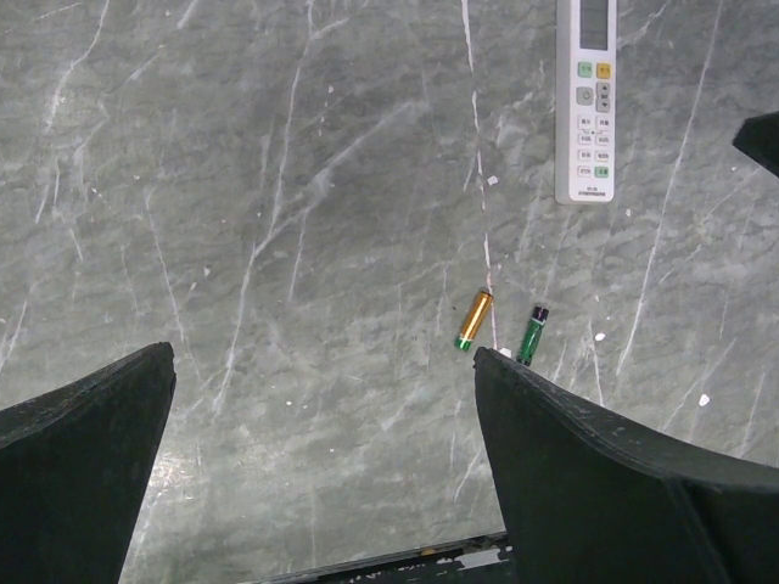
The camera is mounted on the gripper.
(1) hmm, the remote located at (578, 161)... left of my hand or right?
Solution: right
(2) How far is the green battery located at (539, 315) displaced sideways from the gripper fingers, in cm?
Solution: right 14.4 cm
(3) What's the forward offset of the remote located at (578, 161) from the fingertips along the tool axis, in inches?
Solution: 8.6 in
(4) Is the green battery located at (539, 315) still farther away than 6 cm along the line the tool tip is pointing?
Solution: yes
